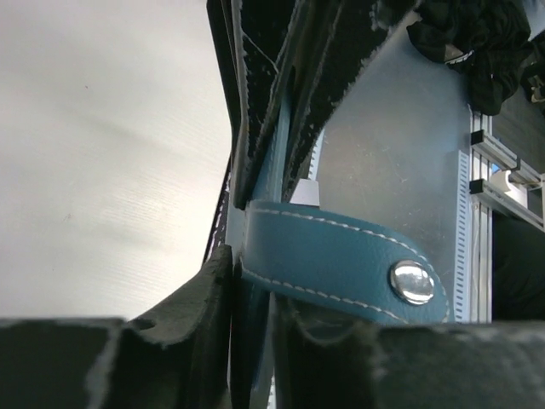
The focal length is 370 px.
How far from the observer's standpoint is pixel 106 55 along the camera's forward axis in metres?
0.38

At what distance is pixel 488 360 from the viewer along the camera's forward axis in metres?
0.03

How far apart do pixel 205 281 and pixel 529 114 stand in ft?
12.64

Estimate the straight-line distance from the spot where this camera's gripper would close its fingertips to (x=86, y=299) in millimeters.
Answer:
256

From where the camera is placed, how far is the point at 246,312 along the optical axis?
97 millimetres

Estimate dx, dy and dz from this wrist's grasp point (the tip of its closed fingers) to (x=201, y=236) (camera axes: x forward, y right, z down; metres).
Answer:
(0.260, -0.071, 0.017)

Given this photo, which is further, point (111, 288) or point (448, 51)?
point (448, 51)

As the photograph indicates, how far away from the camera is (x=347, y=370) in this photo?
35 millimetres

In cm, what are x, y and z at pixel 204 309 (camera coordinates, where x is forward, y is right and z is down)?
(8.3, -1.5, 2.4)

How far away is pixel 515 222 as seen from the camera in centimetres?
79.8

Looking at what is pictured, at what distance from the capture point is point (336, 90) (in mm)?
97

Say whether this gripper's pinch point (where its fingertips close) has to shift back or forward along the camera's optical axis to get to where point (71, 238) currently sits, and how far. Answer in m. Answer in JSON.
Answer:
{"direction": "forward", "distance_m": 0.185}

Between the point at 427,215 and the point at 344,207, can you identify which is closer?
the point at 344,207

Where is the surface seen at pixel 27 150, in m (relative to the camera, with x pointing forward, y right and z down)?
(0.326, -0.225, -0.050)

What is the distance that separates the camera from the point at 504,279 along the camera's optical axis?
748 millimetres

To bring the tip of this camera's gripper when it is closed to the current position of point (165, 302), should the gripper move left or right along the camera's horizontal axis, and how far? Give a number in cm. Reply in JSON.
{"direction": "left", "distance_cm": 1.7}

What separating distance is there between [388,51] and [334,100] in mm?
656

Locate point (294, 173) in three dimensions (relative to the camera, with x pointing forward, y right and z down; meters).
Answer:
(0.119, 0.007, -0.010)

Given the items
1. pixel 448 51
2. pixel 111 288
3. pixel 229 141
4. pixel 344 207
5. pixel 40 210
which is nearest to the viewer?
pixel 40 210

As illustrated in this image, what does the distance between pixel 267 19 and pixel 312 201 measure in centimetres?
42.0

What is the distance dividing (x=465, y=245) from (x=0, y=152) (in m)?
0.72

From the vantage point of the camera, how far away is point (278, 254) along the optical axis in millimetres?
85

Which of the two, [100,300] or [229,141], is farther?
[229,141]

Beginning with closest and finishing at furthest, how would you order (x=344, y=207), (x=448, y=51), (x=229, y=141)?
(x=229, y=141), (x=344, y=207), (x=448, y=51)

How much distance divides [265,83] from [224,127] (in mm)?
363

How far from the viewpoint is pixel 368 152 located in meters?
0.59

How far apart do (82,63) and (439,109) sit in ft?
2.11
